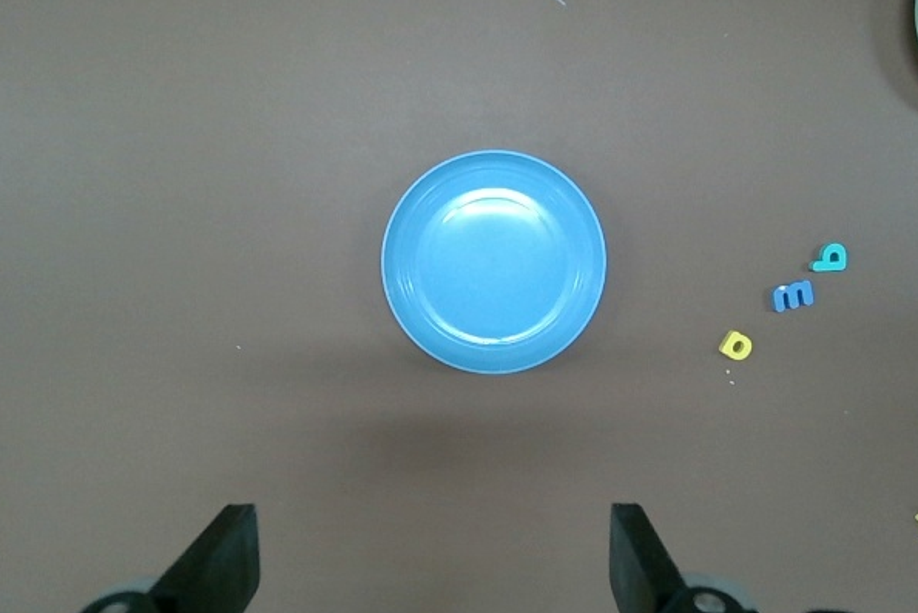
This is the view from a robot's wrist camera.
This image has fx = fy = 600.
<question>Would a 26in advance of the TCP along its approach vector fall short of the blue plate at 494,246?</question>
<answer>No</answer>
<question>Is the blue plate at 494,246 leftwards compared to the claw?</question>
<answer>No</answer>
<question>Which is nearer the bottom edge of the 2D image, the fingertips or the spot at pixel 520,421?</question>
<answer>The fingertips</answer>
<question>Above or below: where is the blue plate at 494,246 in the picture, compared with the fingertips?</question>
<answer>Above</answer>
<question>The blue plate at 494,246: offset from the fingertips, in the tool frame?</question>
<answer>Right by 1.1in, then up by 2.7in, then forward by 15.2in</answer>
